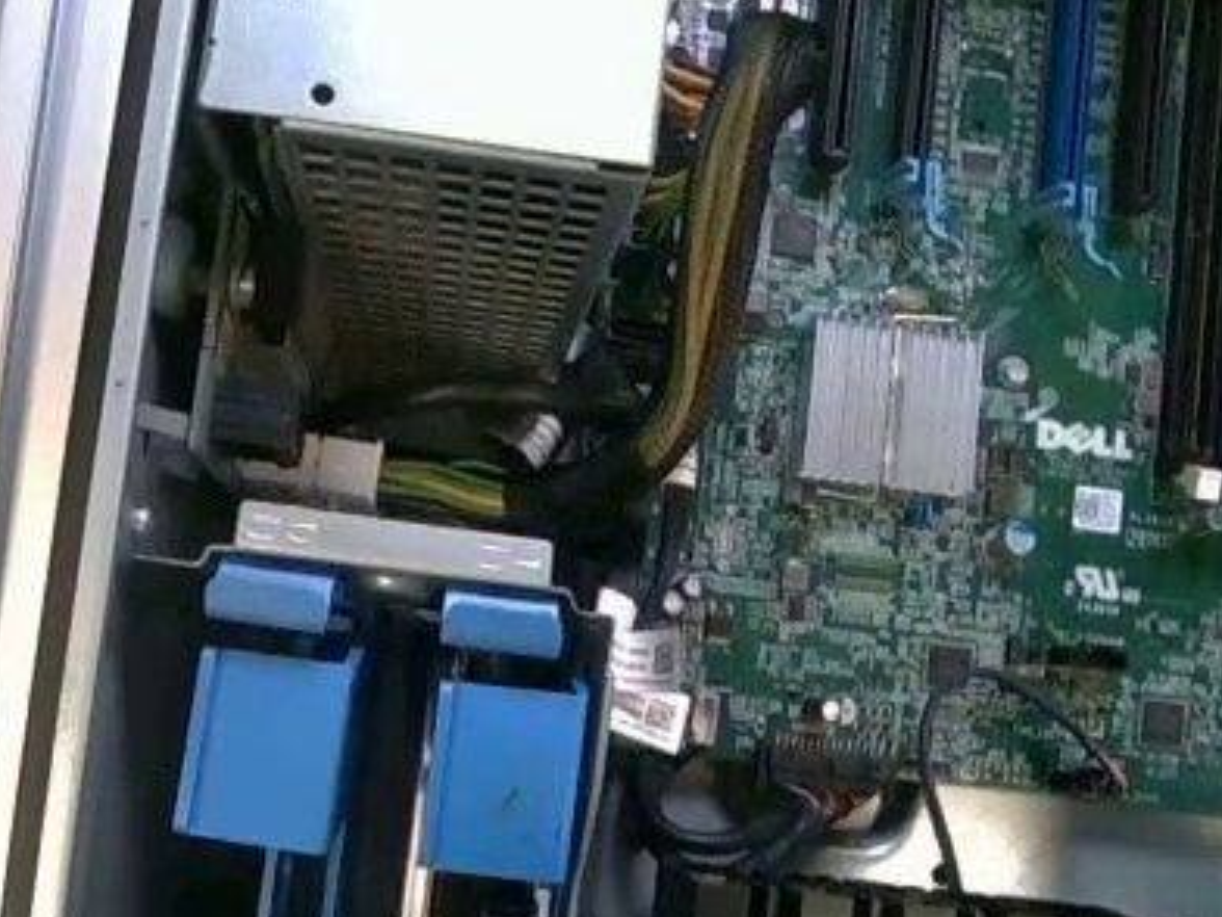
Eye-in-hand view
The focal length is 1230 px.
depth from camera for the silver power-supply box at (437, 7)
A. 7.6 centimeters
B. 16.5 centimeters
B
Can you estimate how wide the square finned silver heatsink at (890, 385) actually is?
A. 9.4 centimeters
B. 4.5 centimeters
B
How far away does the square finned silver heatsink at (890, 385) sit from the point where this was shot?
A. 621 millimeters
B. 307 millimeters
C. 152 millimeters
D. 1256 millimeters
B
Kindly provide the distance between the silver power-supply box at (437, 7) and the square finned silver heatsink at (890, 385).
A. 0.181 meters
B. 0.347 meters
A
